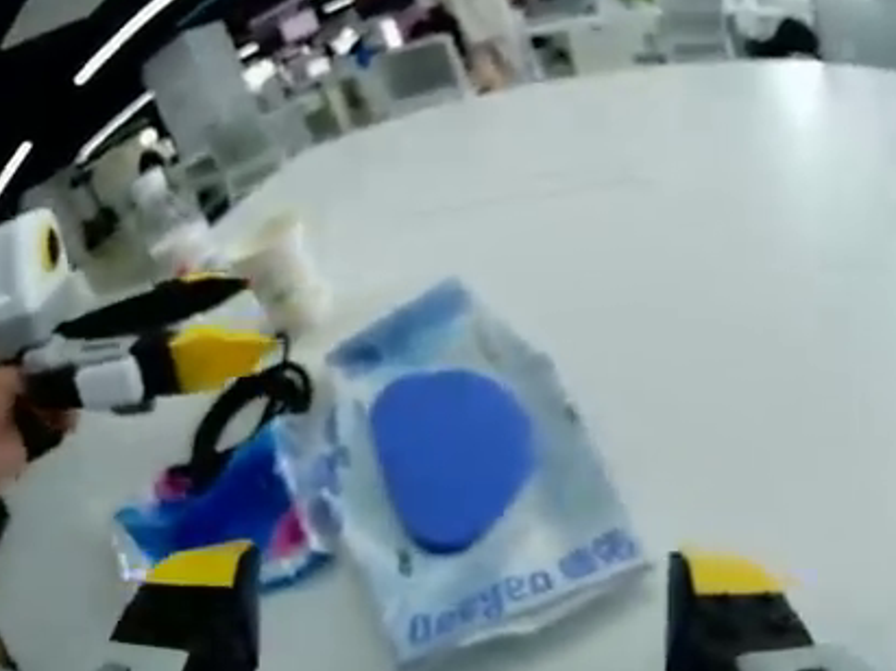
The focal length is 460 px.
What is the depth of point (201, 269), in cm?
36.2
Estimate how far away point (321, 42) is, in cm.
294.7
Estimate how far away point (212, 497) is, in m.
0.217
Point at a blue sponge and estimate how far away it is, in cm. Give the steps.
Location: (456, 445)
Edge pixels: (384, 476), (532, 439)
Apparent span = √((532 - 384)² + (476 - 439)²) = 153 px
Real span ≈ 7.3 cm
Depth = focal length · real span / apparent span = 460 · 7.3 / 153 = 21.9 cm
